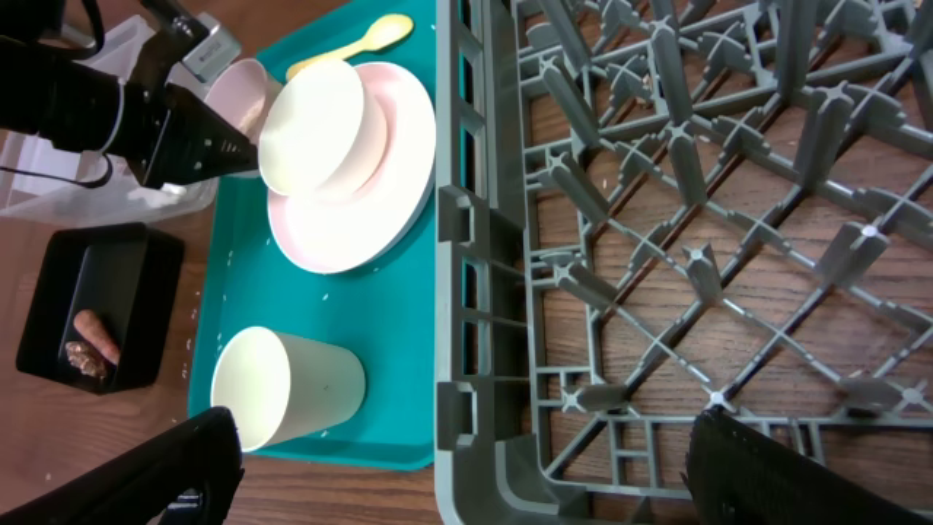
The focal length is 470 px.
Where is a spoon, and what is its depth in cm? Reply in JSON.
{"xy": [394, 26], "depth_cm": 42.5}
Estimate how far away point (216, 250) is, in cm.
49.0
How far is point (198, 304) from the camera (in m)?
0.505
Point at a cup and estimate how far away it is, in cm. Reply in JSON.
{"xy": [289, 379], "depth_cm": 28.8}
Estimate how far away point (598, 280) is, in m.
0.237
